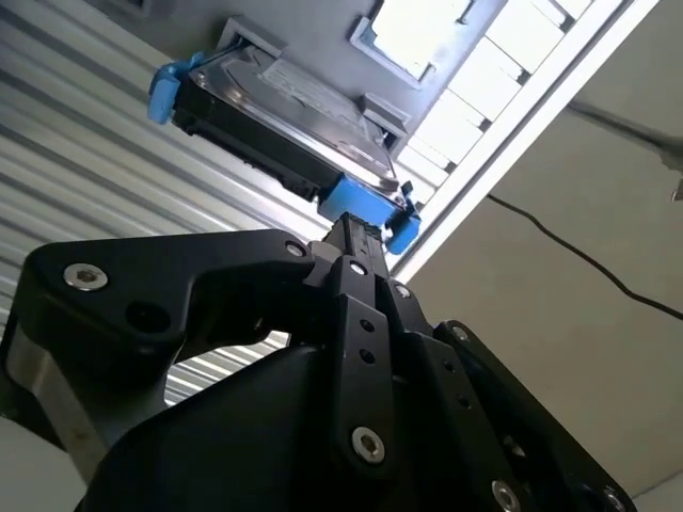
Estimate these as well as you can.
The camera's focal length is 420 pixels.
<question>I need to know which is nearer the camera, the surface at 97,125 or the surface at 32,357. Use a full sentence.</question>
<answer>Checking the surface at 97,125 against the surface at 32,357, the one with less depth is the surface at 32,357.</answer>
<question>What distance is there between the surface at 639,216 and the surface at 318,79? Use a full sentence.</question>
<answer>A straight line from the surface at 639,216 to the surface at 318,79 would be 128.6 centimetres long.</answer>
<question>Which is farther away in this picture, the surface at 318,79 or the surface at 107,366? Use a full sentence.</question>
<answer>For the surface at 318,79 versus the surface at 107,366, the deeper object is the surface at 318,79.</answer>
